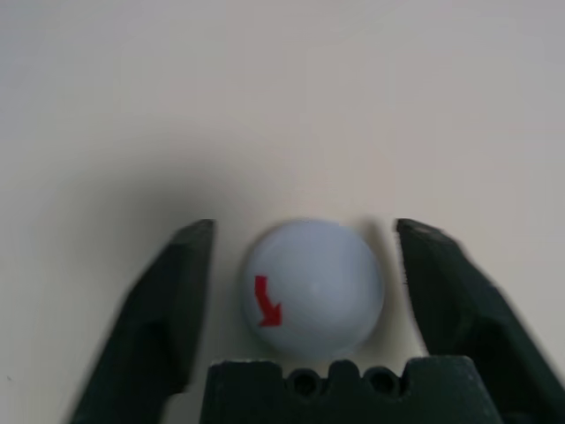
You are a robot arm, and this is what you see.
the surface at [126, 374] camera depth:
6.6 cm
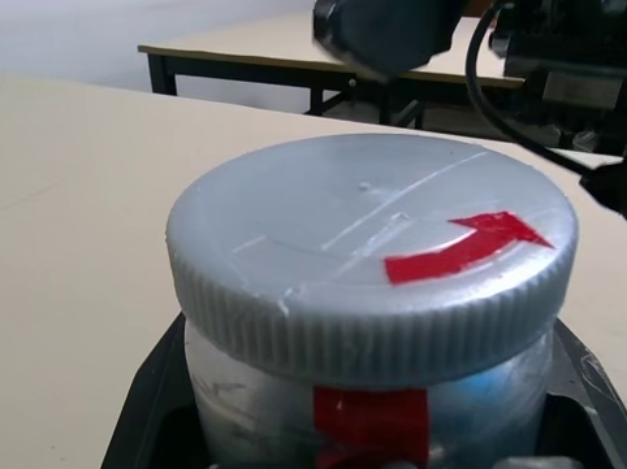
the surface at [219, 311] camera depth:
6.3 cm
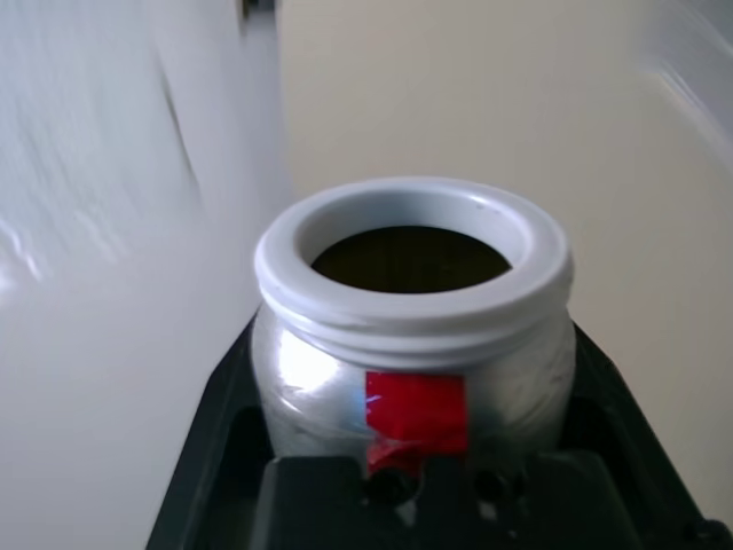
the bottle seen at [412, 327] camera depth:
6.4 cm
